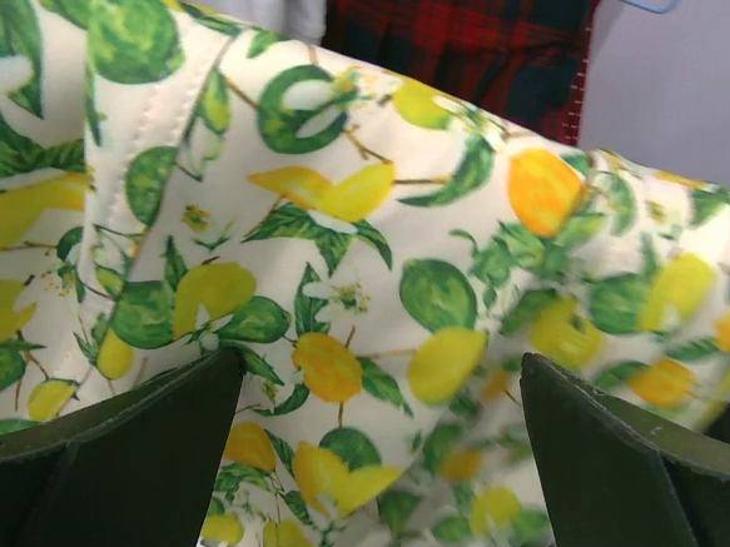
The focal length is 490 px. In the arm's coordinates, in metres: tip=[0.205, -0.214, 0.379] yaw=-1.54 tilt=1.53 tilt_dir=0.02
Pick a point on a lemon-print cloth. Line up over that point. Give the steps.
Lemon-print cloth: pixel (338, 230)
Going straight down, the gripper lands at: (379, 361)
Offset right in the picture ≈ -0.019 m
Offset up in the picture ≈ 0.017 m
Picture right, in the arm's axes = (cos(yaw), sin(yaw)) = (cos(-1.54), sin(-1.54)) = (0.031, -1.000)
Picture up, in the arm's axes = (-sin(yaw), cos(yaw)) = (1.000, 0.031)
Move = offset right × picture right + offset up × picture up = -0.019 × (0.031, -1.000) + 0.017 × (1.000, 0.031) = (0.016, 0.020) m
Target = tip + move = (0.205, -0.214) + (0.016, 0.020) = (0.221, -0.194) m
Length of the move = √(0.016² + 0.020²) = 0.026 m
Already lined up (within 0.02 m)? 0.026 ≥ 0.02, so no
